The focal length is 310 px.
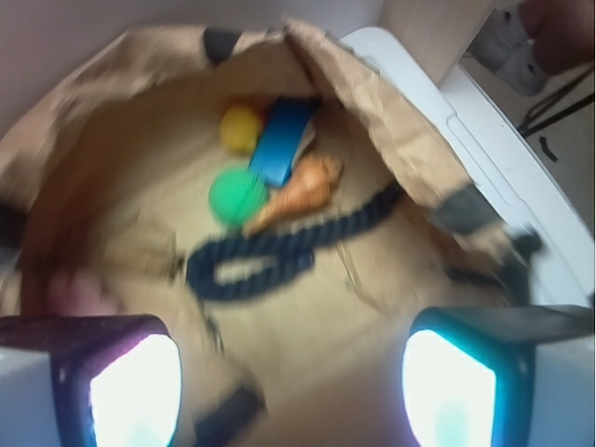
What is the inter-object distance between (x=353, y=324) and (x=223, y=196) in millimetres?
123

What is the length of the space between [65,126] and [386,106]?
0.516 ft

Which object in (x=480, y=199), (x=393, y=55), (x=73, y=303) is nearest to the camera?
(x=480, y=199)

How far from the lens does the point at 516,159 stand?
0.23 meters

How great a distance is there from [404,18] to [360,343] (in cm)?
24.7

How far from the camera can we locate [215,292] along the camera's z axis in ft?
0.68

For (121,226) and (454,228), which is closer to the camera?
(454,228)

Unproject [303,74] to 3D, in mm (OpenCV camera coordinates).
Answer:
(11, -86, 170)

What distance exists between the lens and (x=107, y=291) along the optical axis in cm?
20.8

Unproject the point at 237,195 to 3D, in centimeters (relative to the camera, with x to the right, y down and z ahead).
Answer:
(-3.0, -2.1, 19.8)

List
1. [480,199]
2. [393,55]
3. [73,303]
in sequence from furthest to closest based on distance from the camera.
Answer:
[393,55] → [73,303] → [480,199]

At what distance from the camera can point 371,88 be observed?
0.13 meters

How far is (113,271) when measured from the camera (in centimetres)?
21.2

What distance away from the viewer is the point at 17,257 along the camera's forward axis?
136 millimetres

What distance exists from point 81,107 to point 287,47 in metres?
0.11

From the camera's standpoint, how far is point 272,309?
21.3 cm

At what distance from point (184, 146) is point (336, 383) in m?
0.20

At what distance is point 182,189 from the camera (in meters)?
0.23

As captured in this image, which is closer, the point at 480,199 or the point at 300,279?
the point at 480,199

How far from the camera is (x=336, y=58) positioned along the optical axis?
0.423 ft

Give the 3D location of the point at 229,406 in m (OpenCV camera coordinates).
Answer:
(-0.035, 0.116, 0.194)

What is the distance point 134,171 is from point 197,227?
63 mm

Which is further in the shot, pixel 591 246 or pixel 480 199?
pixel 591 246
